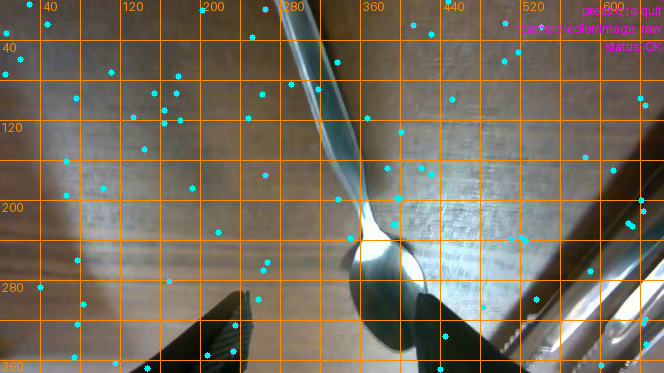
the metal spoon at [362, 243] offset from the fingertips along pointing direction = 3.1 cm
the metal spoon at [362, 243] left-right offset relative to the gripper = 1.2 cm right
